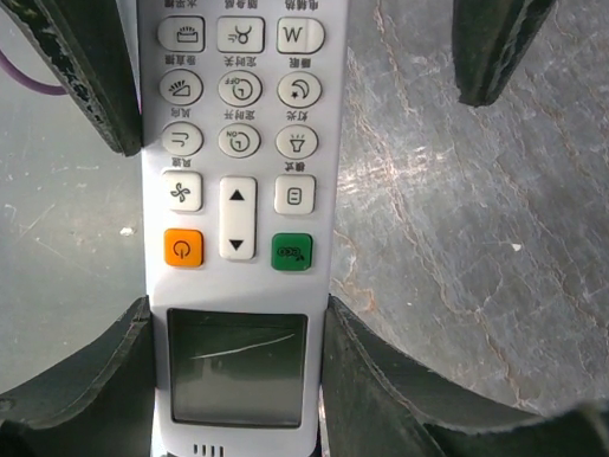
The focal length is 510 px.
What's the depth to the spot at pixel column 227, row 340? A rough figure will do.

13 cm

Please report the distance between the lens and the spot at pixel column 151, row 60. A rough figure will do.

11 cm

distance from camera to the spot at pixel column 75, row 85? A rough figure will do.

9 cm

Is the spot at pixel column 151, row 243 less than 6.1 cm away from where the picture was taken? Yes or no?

No

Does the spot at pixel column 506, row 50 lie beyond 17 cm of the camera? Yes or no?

No

